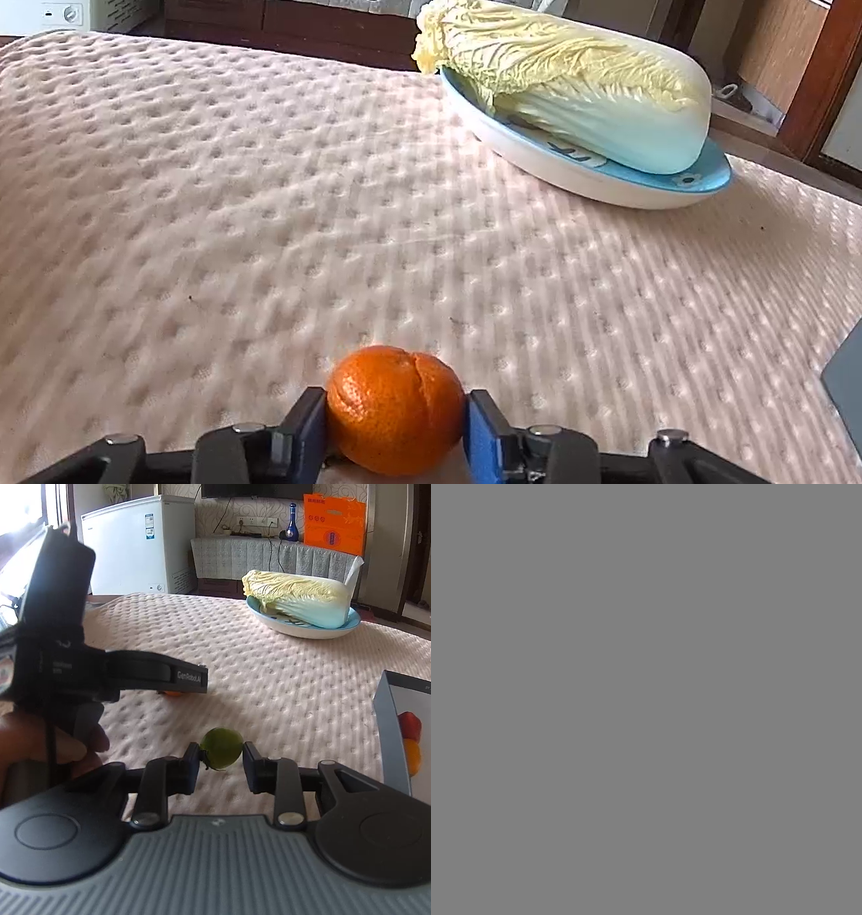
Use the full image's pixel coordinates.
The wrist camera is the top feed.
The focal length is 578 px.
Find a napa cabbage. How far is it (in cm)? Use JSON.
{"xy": [567, 79], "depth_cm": 31.3}
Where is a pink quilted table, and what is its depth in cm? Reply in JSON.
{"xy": [167, 215], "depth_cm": 22.9}
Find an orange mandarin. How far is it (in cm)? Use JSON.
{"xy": [395, 420], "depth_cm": 13.0}
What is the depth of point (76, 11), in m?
1.302
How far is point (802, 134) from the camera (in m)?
2.128
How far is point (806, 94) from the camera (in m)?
2.089
